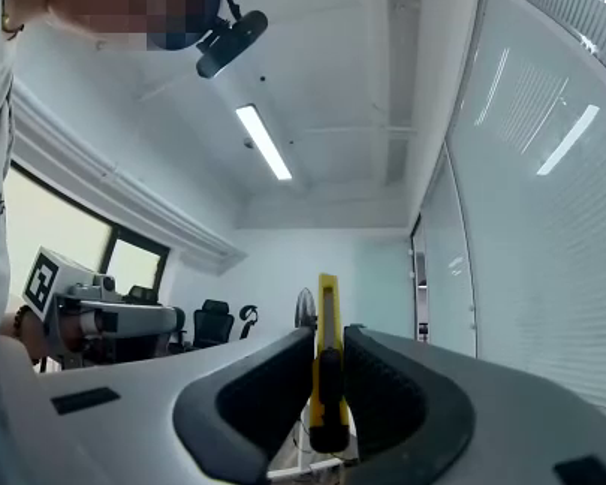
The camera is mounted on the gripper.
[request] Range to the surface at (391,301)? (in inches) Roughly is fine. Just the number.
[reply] 116
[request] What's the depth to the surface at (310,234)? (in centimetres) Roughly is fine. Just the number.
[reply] 363
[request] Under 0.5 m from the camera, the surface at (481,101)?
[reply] no
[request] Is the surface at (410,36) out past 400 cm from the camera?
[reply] no
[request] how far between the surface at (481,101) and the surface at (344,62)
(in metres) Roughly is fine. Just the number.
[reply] 1.60
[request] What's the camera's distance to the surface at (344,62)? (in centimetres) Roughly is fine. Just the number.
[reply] 182
